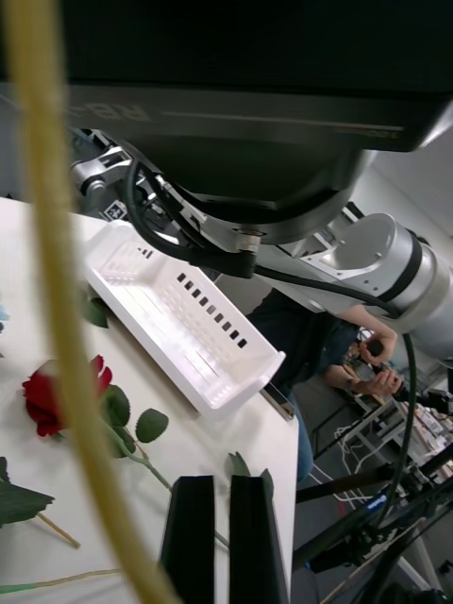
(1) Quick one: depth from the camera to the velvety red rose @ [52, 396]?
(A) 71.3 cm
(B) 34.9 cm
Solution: B
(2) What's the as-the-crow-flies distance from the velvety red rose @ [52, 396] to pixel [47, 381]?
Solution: 1.5 cm
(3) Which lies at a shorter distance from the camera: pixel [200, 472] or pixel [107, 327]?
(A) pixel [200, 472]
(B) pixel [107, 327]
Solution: A
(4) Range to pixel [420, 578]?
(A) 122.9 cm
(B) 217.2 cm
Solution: B
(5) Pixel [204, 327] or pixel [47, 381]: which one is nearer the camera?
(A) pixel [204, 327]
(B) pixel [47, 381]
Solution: B
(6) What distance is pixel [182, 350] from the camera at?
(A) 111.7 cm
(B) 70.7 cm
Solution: B
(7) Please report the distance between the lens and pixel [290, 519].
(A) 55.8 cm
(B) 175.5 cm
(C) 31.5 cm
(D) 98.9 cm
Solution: A
